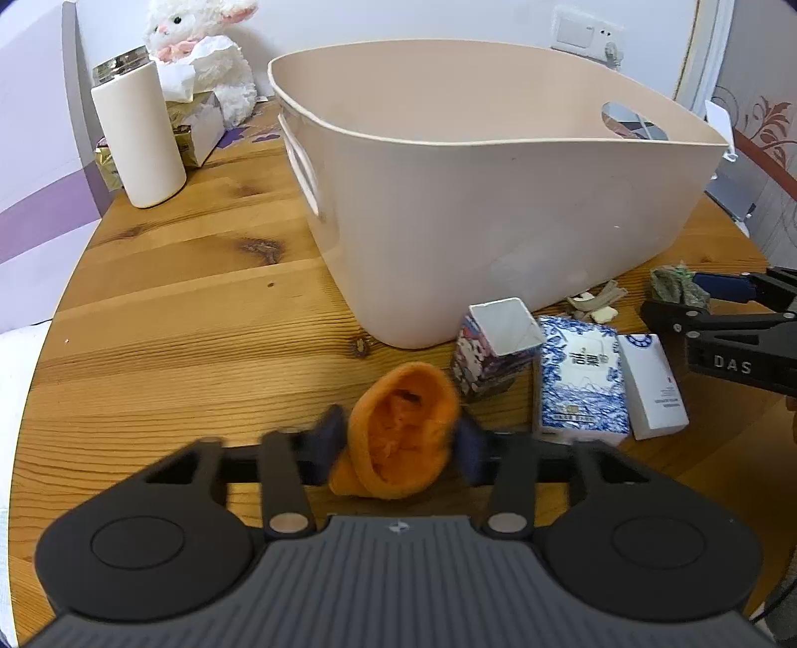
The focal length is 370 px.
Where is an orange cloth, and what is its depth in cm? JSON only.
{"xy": [397, 451], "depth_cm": 13.4}
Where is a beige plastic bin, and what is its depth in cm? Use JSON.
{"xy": [461, 174], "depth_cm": 10.1}
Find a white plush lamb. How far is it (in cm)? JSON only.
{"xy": [189, 46], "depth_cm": 29.7}
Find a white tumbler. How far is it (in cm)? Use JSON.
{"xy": [128, 95], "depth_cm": 19.8}
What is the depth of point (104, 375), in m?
0.17
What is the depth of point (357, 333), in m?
0.20
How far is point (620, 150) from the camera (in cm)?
11.2
